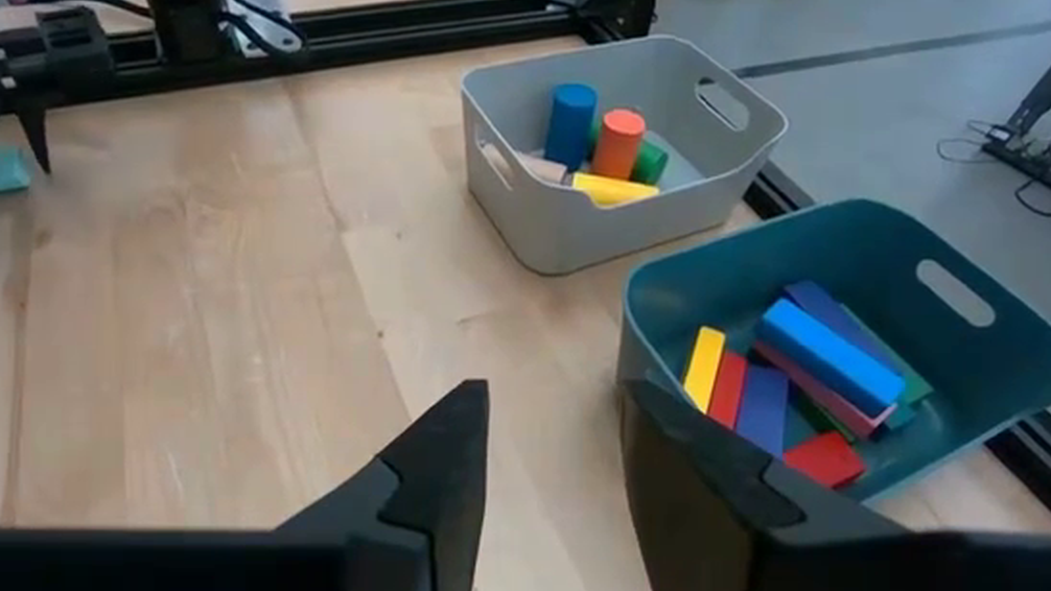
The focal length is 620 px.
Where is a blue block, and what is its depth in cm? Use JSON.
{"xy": [860, 378], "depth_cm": 31.5}
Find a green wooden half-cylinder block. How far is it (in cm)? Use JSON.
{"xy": [651, 158], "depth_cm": 45.8}
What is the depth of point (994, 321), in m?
0.328
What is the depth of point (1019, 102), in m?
2.376
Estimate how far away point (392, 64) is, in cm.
57.1
